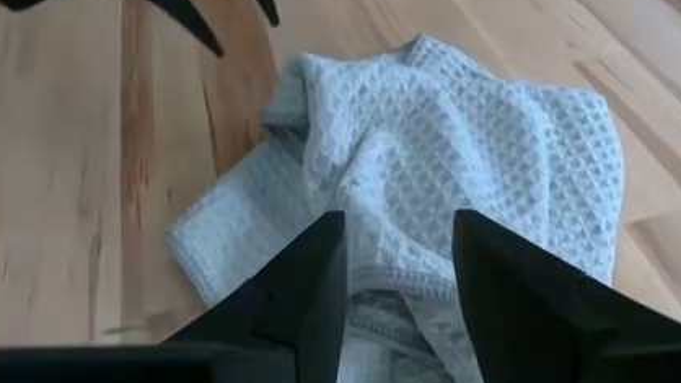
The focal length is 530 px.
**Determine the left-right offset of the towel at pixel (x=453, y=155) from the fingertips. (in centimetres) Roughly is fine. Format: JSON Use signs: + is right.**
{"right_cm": 3}

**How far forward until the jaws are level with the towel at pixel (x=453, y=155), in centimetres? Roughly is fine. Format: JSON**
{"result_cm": 10}

